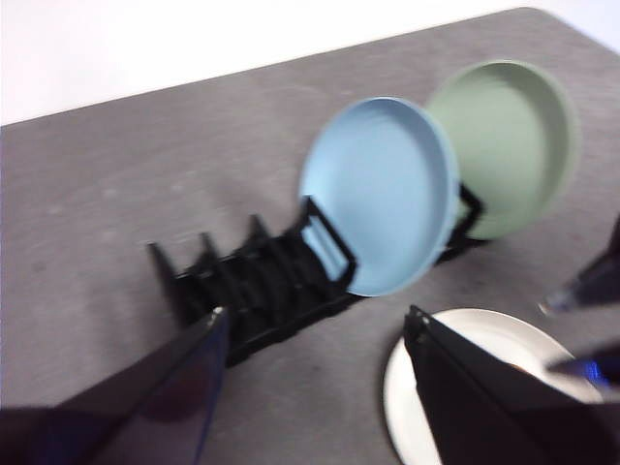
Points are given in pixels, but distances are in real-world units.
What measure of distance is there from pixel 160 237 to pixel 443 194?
33.4 cm

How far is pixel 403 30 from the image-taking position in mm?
909

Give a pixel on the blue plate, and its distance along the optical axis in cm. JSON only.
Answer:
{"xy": [384, 193], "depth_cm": 46.2}

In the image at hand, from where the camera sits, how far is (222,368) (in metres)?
0.121

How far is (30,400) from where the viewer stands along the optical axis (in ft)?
1.320

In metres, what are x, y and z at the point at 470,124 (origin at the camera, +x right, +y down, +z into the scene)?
(0.184, -0.131, 0.531)

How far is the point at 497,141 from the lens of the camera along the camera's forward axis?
1.681 ft

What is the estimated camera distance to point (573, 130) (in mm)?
443

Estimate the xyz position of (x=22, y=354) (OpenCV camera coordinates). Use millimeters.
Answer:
(-287, 118, 430)

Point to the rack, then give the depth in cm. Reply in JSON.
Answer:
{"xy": [263, 292], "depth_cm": 47.0}

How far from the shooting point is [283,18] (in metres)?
0.759

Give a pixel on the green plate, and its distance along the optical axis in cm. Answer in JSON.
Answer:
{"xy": [504, 136], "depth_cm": 50.6}

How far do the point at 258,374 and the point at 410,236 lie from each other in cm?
20.2

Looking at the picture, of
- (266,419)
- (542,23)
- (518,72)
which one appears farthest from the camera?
(542,23)

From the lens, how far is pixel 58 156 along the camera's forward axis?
609mm

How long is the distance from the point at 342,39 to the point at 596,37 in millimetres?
576

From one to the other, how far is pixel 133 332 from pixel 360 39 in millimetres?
699

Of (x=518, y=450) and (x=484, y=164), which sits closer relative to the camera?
(x=518, y=450)

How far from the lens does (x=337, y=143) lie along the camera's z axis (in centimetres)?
49.0

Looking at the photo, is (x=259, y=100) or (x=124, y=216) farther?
(x=259, y=100)
